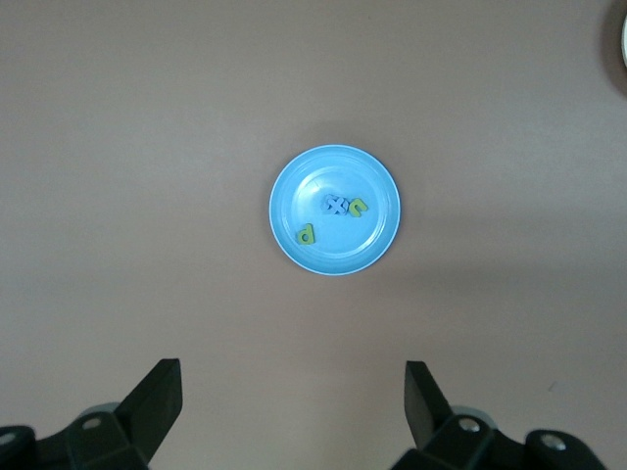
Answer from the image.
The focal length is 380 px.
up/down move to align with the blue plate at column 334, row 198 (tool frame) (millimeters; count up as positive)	88
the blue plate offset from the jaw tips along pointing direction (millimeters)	439
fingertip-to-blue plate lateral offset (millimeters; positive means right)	37
